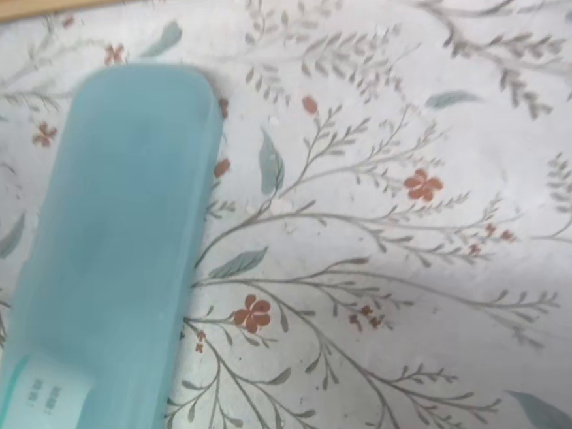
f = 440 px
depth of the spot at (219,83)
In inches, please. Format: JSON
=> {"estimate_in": 9.0}
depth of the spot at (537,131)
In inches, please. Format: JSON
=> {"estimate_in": 7.7}
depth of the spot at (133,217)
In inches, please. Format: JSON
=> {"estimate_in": 8.1}
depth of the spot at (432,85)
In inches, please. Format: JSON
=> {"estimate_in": 8.2}
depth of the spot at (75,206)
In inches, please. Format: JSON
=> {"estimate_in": 8.3}
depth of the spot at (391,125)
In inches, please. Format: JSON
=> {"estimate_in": 8.1}
